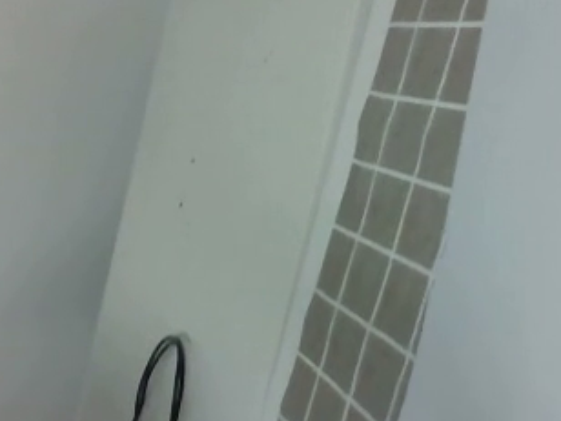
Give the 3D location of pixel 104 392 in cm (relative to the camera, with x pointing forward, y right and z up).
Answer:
(114.7, -18.6, -19.3)

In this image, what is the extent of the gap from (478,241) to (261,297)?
32.3 cm

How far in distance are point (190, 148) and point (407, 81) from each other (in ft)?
1.507

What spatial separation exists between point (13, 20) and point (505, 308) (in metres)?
1.046

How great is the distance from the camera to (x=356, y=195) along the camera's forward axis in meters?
0.618

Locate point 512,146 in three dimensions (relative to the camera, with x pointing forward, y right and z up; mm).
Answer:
(426, 90, 24)

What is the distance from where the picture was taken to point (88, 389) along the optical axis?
4.019ft

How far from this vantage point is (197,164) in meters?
0.980

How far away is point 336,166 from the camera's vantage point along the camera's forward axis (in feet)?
2.165

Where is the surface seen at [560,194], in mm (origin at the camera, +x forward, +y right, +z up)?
(374, 95, 5)

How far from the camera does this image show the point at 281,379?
0.658 meters

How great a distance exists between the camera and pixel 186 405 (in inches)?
33.28

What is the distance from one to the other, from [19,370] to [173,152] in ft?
1.630

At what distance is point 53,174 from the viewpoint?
1373 millimetres

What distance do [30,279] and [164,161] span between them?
0.379 m

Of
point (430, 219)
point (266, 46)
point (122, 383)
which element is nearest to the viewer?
point (430, 219)

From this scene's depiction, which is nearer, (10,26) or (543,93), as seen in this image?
(543,93)

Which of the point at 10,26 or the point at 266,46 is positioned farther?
the point at 10,26

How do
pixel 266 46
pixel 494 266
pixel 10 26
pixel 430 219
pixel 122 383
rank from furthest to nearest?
pixel 10 26, pixel 122 383, pixel 266 46, pixel 430 219, pixel 494 266

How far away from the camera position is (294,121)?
75.6 cm

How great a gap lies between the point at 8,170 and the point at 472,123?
0.978 meters

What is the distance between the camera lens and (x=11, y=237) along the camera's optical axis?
1.383 m

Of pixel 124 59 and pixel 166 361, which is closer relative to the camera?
pixel 166 361
